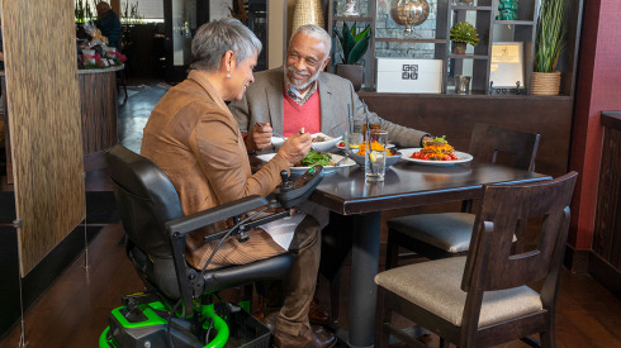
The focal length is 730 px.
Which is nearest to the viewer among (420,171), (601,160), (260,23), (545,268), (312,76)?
(545,268)

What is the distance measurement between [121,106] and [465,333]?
9.40m

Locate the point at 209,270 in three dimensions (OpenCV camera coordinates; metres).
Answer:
(-0.31, 0.30, 2.29)

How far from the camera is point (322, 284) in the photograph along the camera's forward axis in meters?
3.80

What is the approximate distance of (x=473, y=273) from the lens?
2.08 meters

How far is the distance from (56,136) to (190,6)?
484 inches

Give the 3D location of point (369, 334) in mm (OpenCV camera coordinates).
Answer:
(228, 624, 2821)

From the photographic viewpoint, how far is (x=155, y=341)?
2220 millimetres

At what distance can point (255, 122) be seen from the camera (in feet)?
11.0

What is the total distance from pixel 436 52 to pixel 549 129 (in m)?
0.81

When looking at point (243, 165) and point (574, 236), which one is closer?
point (243, 165)

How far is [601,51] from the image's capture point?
384 cm

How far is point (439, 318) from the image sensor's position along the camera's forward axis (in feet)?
7.33

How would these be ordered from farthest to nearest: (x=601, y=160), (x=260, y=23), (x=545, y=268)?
(x=260, y=23), (x=601, y=160), (x=545, y=268)

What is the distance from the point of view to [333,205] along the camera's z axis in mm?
2251

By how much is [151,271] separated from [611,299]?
2.40 m

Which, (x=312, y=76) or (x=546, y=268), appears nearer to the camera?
(x=546, y=268)

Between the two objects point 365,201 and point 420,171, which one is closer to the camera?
point 365,201

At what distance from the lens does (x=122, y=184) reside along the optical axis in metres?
2.21

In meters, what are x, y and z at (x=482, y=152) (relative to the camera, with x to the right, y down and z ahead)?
(0.77, -0.10, 3.28)

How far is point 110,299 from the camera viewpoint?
3.53 m

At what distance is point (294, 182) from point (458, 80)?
2146mm

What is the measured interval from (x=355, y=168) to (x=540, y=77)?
1.95 m
